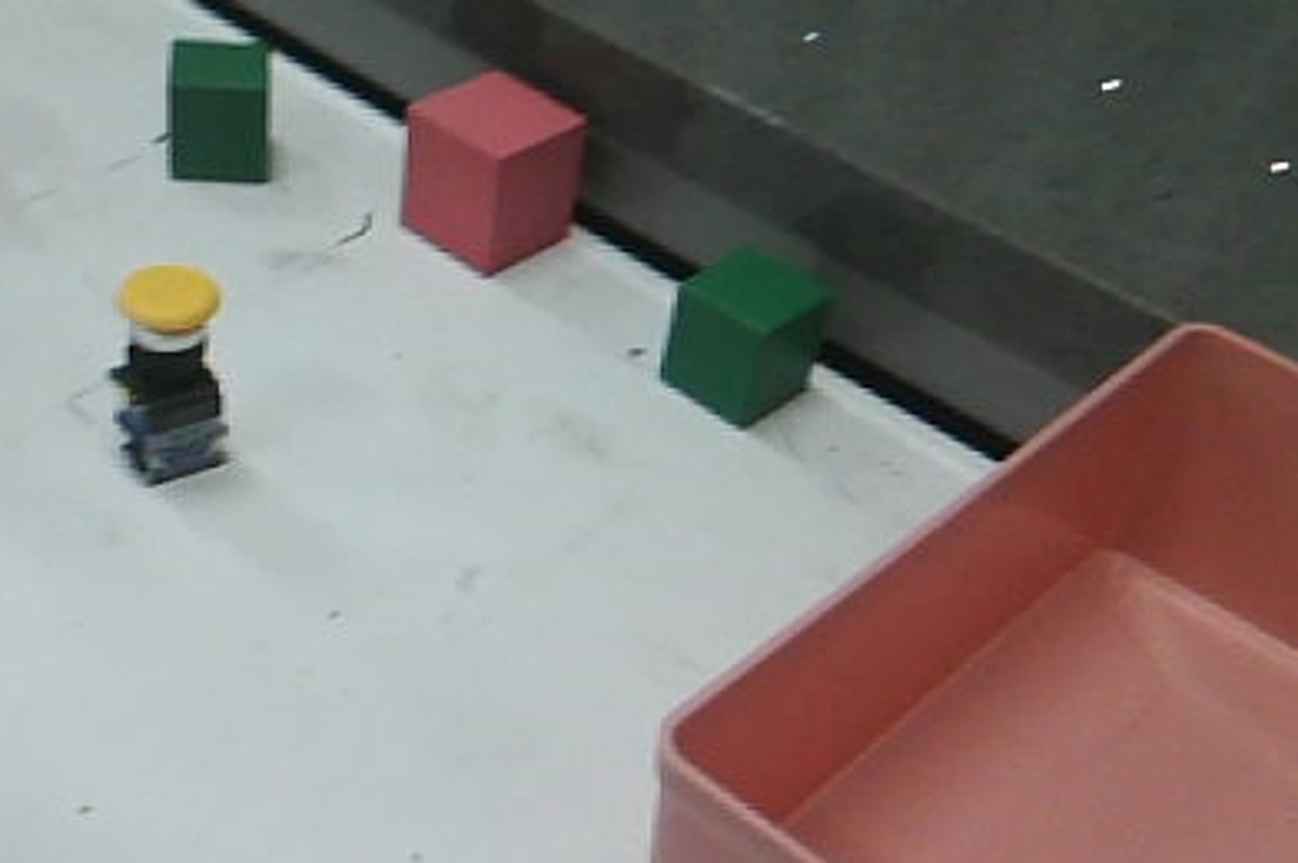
the pink cube seen at 496,144 breadth: 8.0 centimetres
the green cube seen at 745,326 depth: 66.5 centimetres
the green cube seen at 745,326 width, estimated: 6.3 centimetres
